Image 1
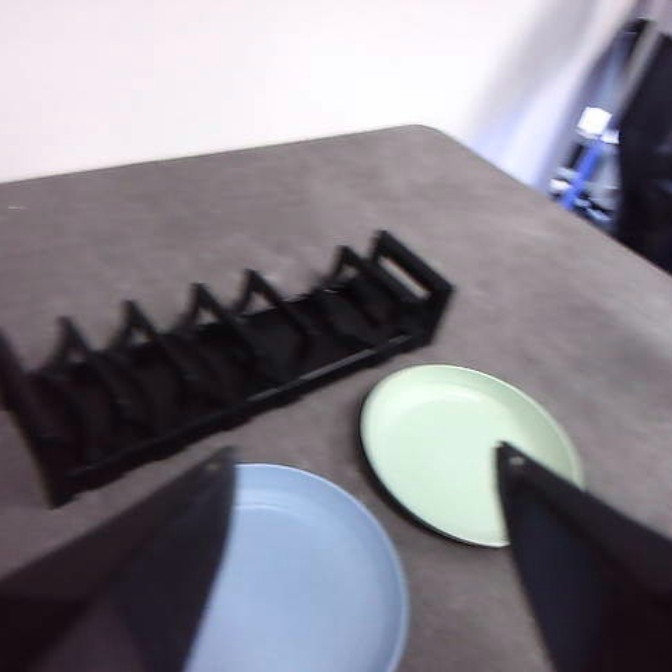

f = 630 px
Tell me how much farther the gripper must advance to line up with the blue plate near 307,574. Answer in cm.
25.4 cm or so.
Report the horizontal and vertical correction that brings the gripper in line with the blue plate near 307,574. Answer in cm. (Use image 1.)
Adjust 4.2 cm to the left and 24.9 cm down.
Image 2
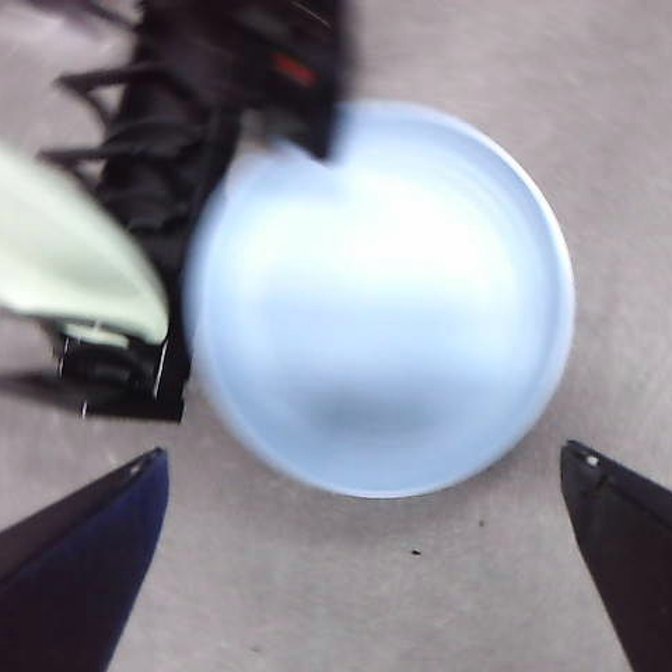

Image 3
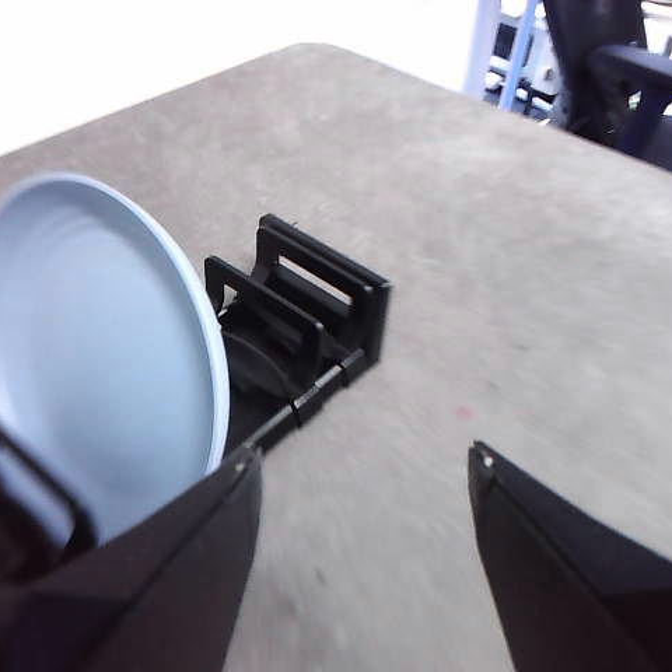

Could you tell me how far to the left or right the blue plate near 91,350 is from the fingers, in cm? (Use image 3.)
About 14.9 cm to the left.
